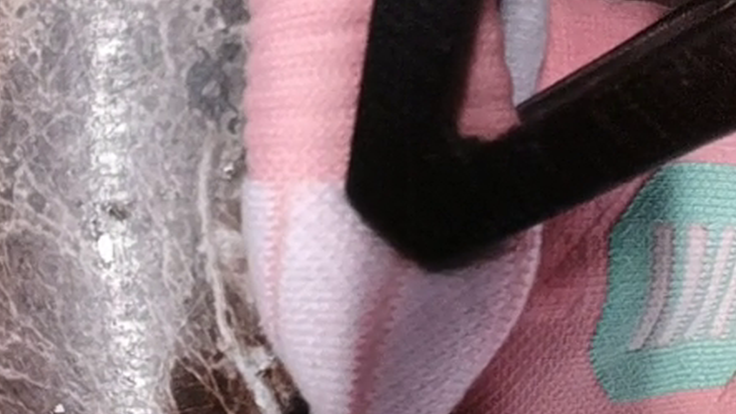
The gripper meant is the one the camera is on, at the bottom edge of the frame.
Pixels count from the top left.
I need to move sideways to line up with the pink fabric sock at (652, 364), and the move is 52 millimeters right.
